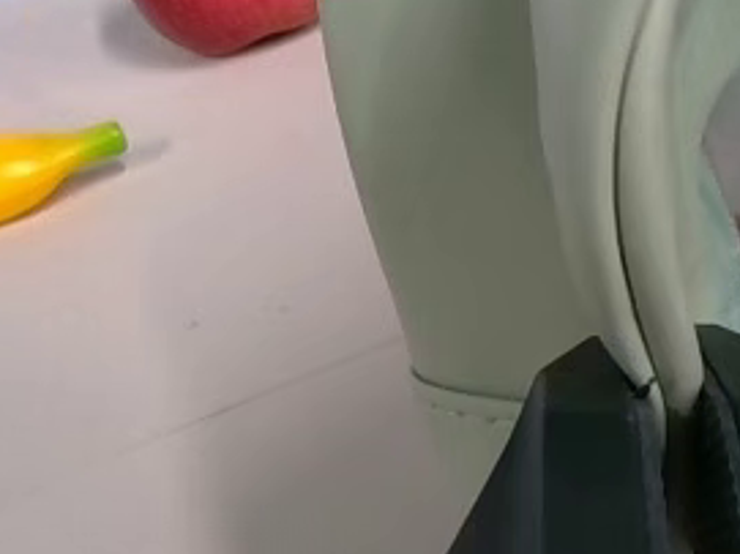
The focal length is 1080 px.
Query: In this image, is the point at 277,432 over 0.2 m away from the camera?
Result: yes
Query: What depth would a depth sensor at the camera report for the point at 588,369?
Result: approximately 0.081 m
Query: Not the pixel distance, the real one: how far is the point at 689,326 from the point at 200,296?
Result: approximately 0.239 m
